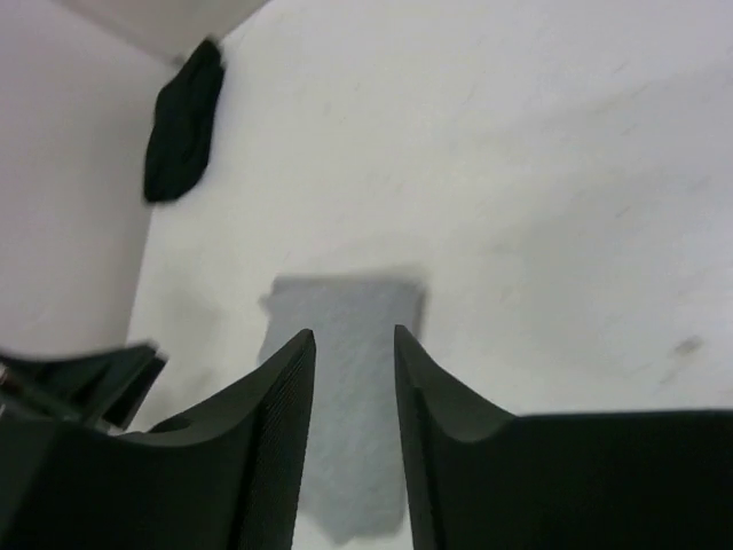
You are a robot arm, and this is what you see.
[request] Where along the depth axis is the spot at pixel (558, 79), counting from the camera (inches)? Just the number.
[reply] 11.1
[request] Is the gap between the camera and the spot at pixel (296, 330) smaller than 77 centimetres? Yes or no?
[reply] yes
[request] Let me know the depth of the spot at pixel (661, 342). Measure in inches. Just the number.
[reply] 8.5
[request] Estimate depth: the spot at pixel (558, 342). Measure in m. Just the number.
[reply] 0.249
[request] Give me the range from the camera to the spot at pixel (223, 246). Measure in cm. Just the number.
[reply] 53.8
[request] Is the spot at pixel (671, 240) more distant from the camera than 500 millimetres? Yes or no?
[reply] no
